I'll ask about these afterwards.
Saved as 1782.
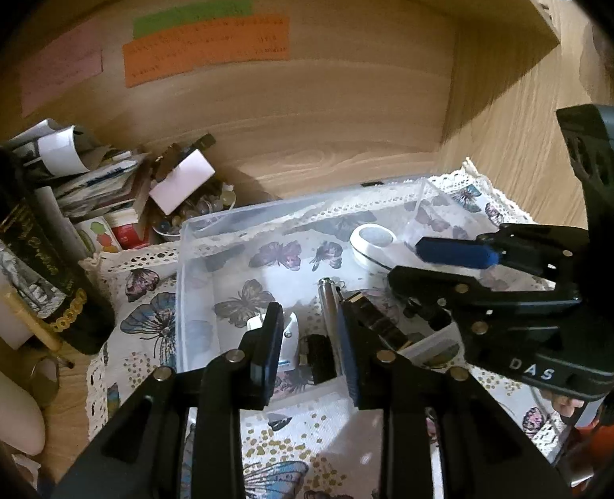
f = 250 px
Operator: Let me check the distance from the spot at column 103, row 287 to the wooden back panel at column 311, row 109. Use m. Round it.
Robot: 0.35 m
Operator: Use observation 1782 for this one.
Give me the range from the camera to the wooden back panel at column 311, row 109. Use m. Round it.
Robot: 0.30 m
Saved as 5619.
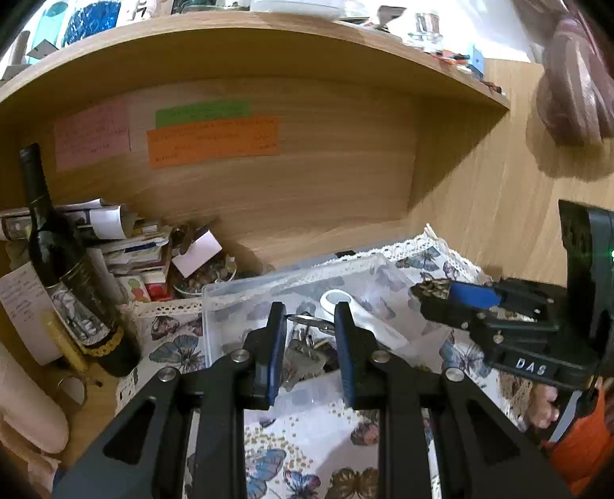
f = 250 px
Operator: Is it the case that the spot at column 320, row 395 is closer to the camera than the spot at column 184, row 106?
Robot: Yes
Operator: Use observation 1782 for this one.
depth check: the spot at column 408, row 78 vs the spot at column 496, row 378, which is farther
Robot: The spot at column 408, row 78
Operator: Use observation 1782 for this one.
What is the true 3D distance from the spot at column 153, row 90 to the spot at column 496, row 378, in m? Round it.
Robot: 0.47 m
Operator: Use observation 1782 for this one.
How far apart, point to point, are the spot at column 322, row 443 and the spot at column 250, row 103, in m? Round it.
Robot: 0.36 m
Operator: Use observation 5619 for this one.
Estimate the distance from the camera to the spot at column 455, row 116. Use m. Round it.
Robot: 0.36 m
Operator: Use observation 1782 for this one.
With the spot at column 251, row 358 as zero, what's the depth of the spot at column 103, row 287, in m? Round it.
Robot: 0.12 m
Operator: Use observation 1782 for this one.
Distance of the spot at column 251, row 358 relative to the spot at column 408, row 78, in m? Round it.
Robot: 0.44 m
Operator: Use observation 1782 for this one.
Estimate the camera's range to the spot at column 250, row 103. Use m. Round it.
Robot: 0.27 m
